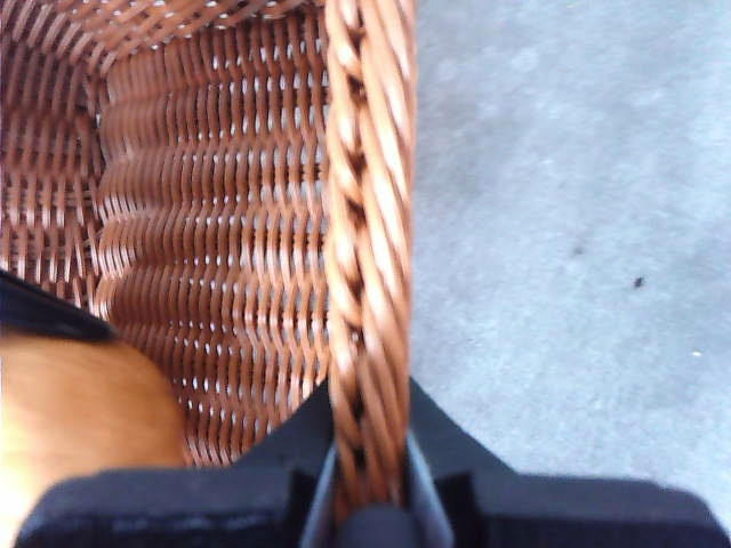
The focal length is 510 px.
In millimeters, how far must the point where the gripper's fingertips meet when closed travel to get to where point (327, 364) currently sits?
37

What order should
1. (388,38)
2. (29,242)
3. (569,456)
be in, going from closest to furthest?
(388,38)
(569,456)
(29,242)

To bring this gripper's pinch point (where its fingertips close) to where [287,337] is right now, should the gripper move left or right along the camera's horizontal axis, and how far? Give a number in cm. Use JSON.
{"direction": "left", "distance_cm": 3.0}

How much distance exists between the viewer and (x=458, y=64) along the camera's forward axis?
0.225 metres

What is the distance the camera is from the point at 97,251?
237 millimetres

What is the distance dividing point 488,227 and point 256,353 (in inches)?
4.23

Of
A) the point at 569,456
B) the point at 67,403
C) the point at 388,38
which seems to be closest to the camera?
the point at 388,38

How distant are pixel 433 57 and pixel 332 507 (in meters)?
0.201

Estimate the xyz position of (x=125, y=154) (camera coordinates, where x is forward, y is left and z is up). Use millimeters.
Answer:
(233, 112, 53)

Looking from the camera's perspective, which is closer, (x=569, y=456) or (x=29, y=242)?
(x=569, y=456)

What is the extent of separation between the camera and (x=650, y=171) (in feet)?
0.631

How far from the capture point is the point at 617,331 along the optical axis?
0.642ft

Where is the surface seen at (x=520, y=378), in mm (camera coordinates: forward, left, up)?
(210, -59, -43)

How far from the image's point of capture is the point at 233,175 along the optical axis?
0.198m

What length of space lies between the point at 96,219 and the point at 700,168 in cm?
25.2

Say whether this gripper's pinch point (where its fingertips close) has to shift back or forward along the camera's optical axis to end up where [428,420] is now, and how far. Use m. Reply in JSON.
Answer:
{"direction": "back", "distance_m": 0.037}

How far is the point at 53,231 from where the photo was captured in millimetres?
231

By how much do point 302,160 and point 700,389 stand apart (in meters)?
0.164

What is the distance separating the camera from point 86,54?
0.233 metres

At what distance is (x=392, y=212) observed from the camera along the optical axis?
89 mm

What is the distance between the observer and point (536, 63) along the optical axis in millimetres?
211

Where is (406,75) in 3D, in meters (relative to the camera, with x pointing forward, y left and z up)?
(0.089, -0.005, 0.034)

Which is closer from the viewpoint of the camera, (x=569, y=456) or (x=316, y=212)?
(x=316, y=212)

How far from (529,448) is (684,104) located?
14.3cm

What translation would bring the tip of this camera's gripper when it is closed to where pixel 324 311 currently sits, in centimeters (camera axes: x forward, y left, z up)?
(3.9, 1.7, 1.3)

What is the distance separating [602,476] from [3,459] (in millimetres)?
196
